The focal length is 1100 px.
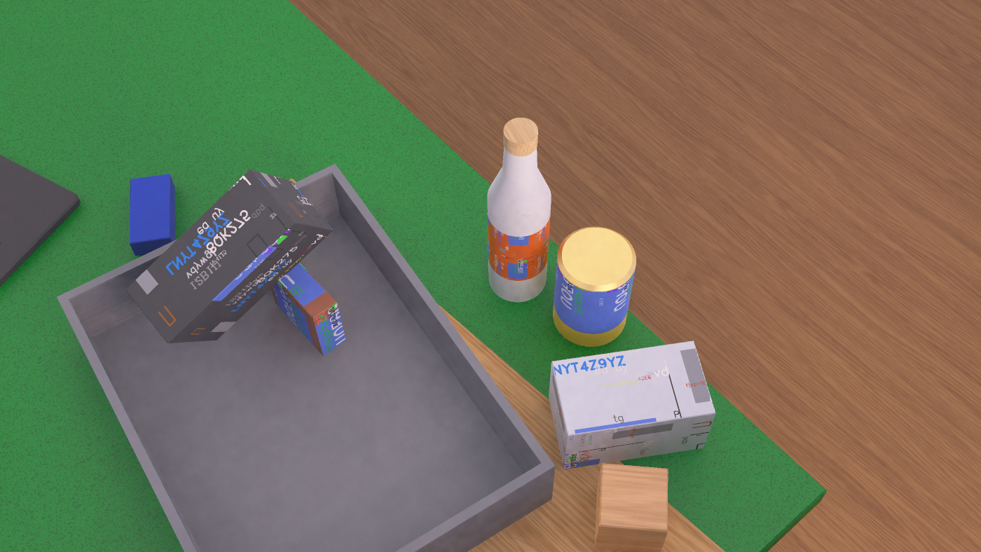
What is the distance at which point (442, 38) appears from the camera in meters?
2.508

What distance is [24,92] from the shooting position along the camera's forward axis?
129.4 cm

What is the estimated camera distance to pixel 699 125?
2.356 meters

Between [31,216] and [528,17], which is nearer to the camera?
[31,216]

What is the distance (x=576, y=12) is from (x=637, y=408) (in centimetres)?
173.6

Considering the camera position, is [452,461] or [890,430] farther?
[890,430]

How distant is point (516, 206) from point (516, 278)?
11.0 centimetres

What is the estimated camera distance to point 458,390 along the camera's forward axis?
1.067 meters

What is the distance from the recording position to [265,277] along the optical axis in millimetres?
1021

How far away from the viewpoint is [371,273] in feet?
3.751

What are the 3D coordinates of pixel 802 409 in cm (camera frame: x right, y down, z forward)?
(56.3, 24.1, 198.0)

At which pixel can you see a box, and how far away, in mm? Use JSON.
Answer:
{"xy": [228, 258], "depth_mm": 969}

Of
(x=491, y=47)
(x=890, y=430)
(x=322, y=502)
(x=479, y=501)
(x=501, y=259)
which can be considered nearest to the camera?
(x=479, y=501)

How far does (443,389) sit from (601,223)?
3.927 feet

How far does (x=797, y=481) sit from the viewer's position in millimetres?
1015

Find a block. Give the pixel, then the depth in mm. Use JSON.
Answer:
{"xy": [151, 213], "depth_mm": 1164}

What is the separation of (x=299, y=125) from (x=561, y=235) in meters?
1.008

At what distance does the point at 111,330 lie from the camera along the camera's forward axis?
1.107 metres

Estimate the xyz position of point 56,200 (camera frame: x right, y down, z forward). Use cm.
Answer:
(-47.0, -8.2, 118.9)
